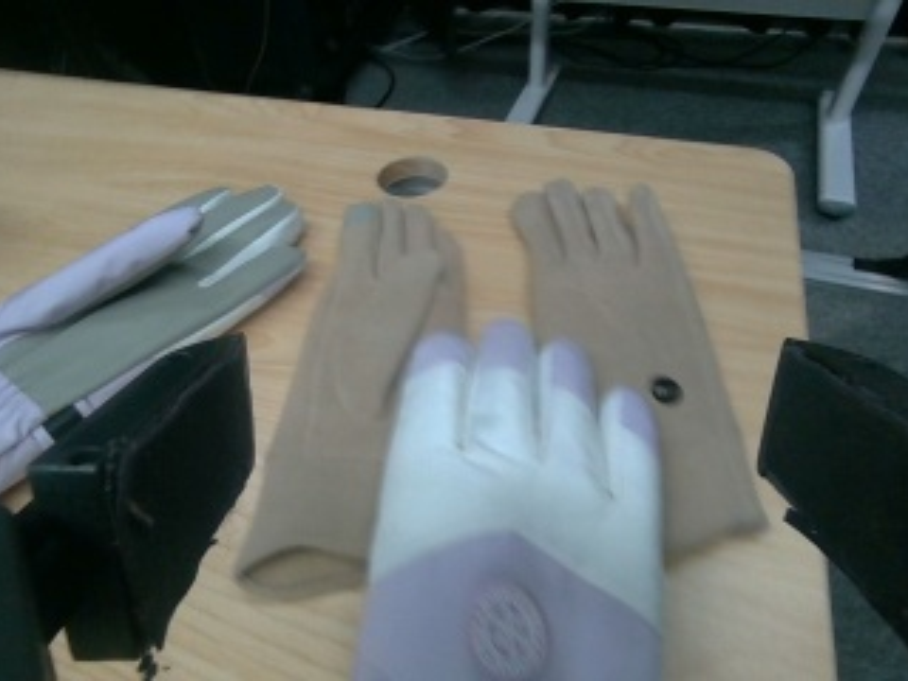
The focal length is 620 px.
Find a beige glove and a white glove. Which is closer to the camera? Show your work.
Beige glove: at (614, 299), depth ≈ 31.6 cm
White glove: at (517, 549), depth ≈ 20.9 cm
Depths: 20.9 < 31.6
Answer: white glove
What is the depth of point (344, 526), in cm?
25.3
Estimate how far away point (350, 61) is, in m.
1.782
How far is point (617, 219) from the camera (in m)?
0.358
